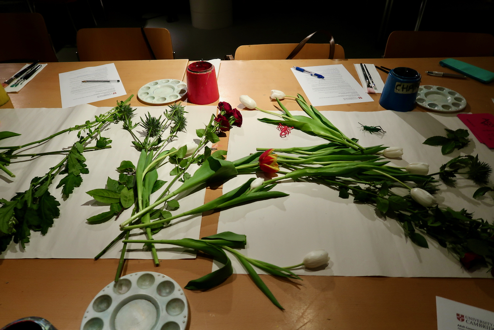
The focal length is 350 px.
> width check, the red plastic cup seen at (x=201, y=83) vs 20 cm: is it wider
A. No B. Yes
A. No
> I'm curious how long the white ceramic paint palette seen at (x=162, y=92) is.
A. 48 cm B. 17 cm C. 28 cm
B. 17 cm
> wondering how long the pen with clip seen at (x=101, y=81) is
A. 14 cm B. 7 cm
A. 14 cm
> Length of the green foliage sprig seen at (x=450, y=140) (longest side)?
A. 26 cm B. 12 cm
B. 12 cm
> Say which is nearer to the lens: the paintbrush seen at (x=367, y=80) or the green foliage sprig seen at (x=450, y=140).
A. the green foliage sprig B. the paintbrush
A. the green foliage sprig
> How far away does the blue ballpoint pen seen at (x=308, y=71) sit from the point where this was shot?
A. 34 cm B. 128 cm C. 18 cm D. 66 cm
B. 128 cm
> Which lies at a shorter distance from the camera: the red plastic cup seen at (x=201, y=83) or the pen with clip seen at (x=101, y=81)?
A. the pen with clip B. the red plastic cup
B. the red plastic cup
